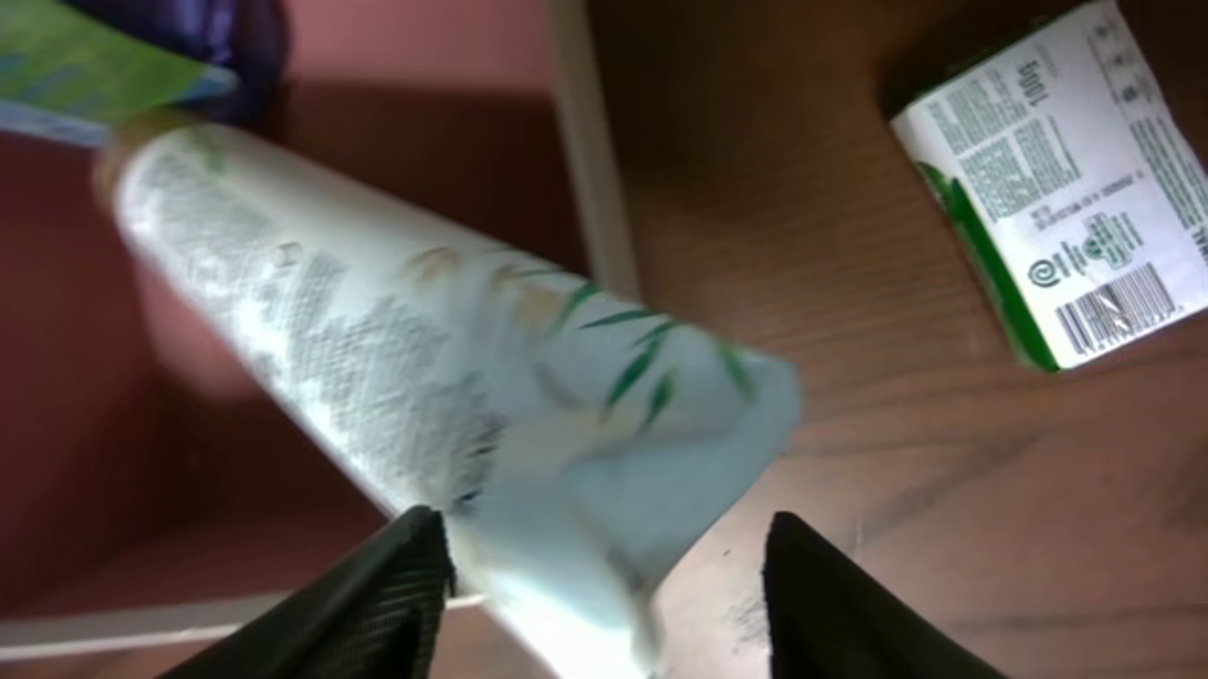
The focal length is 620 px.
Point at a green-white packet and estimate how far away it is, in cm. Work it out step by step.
Pixel: (1042, 140)
Opposite edges: (997, 52), (1152, 331)
Apparent size = sqrt((1152 - 997)^2 + (331 - 52)^2) = 319 px
Physical size ≈ 8.4 cm
Depth = focal length * physical size / apparent size = 620 * 8.4 / 319 = 16.3 cm
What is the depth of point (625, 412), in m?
0.10
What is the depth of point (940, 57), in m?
0.19
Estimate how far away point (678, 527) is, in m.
0.09
